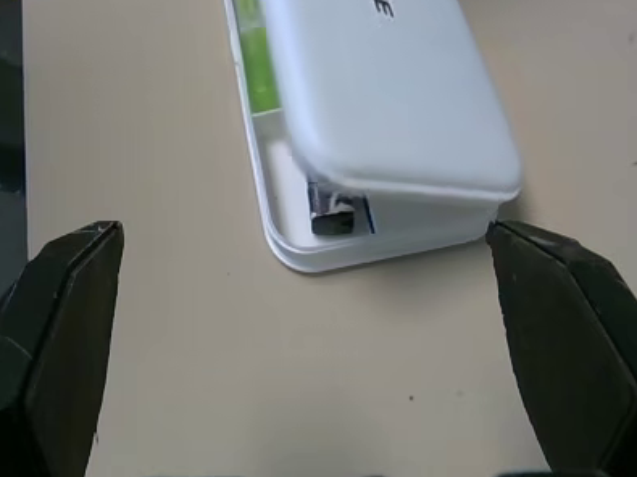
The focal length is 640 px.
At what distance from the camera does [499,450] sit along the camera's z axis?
20.0 cm

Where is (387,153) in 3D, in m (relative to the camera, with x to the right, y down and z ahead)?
(0.021, -0.027, 0.202)

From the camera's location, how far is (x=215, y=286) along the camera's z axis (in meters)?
0.224

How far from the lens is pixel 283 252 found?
0.224 meters

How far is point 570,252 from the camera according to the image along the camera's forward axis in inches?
4.12

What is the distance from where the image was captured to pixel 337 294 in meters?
0.222

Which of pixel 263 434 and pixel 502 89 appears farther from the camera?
pixel 502 89

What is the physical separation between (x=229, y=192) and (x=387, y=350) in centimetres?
8.2

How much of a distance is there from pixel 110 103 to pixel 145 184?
4.4 centimetres

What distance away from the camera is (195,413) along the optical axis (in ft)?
0.675

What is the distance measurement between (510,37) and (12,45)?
138.1 cm

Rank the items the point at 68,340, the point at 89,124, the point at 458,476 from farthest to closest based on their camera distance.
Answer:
the point at 89,124 → the point at 458,476 → the point at 68,340

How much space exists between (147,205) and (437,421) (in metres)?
0.128

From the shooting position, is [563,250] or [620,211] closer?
[563,250]

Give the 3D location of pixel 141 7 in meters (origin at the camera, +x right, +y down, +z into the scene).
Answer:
(-0.082, -0.107, 0.281)

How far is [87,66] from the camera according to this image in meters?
0.268

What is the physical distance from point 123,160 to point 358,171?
104 millimetres

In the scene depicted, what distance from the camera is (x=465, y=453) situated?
200 millimetres

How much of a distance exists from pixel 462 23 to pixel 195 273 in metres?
0.142

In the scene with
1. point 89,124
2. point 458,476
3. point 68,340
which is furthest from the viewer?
point 89,124

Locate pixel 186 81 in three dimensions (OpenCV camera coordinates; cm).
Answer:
(-5.6, -6.7, 26.3)

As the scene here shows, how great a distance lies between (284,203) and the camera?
0.236 metres

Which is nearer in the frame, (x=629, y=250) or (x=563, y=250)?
(x=563, y=250)
